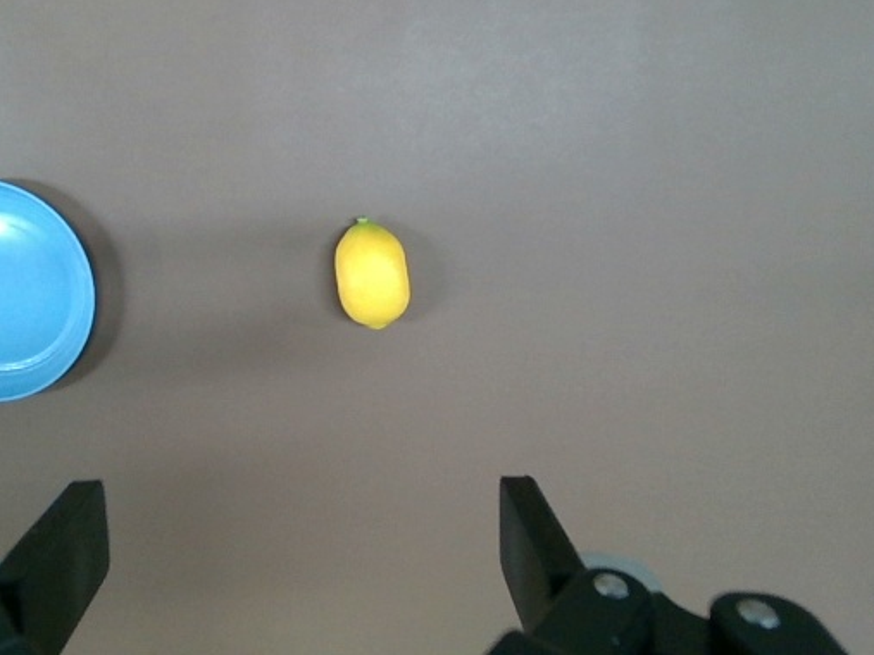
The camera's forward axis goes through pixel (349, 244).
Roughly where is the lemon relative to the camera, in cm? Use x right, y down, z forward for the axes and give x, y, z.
1.6, 1.5, 52.6
